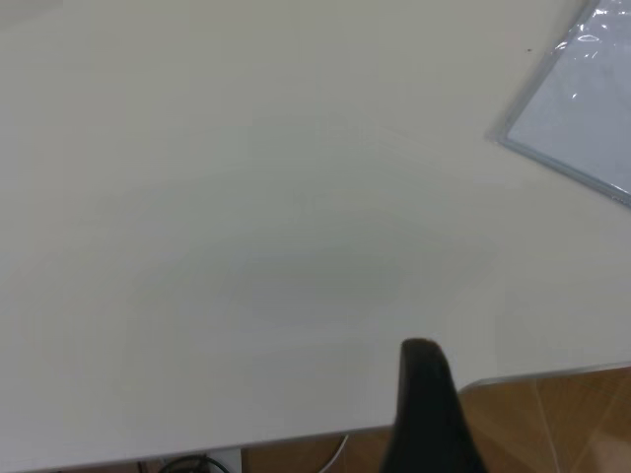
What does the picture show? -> A mostly empty white tabletop seen from above, with a clear plastic-covered item at the upper right, a dark blurry gripper finger at the bottom, and a brown floor with some cables beyond the table's edge.
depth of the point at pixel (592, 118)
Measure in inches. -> Approximately 21.9 inches
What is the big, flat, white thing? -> It is a tabletop.
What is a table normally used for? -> It is used for putting things on, such as when working or eating.
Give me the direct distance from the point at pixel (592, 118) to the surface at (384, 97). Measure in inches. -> Approximately 7.5 inches
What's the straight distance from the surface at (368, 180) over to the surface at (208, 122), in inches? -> Approximately 6.5 inches
